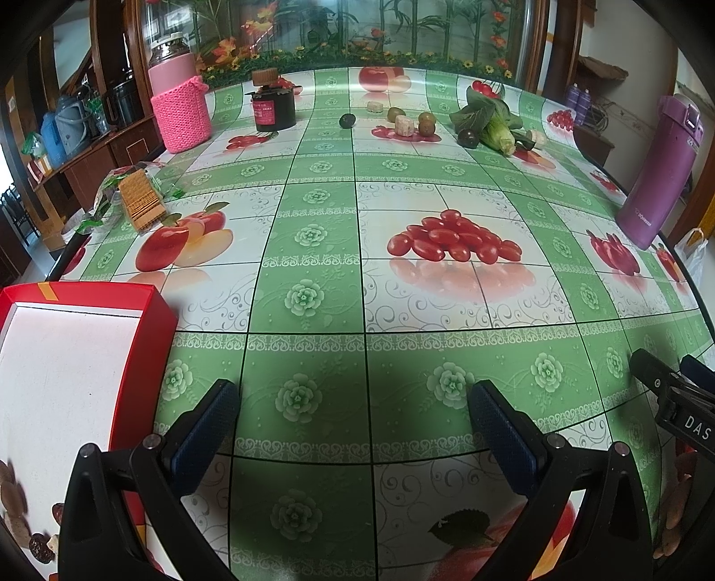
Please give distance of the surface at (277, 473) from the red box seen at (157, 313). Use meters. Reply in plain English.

About 0.092m, straight-line.

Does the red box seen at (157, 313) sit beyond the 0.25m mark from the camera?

No.

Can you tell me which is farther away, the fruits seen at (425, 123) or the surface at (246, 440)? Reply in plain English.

That's the fruits seen at (425, 123).

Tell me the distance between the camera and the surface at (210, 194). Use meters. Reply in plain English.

Around 0.207m.

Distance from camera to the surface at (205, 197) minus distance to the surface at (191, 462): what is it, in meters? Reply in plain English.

Just about 0.142m.

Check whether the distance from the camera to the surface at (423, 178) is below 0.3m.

Yes.

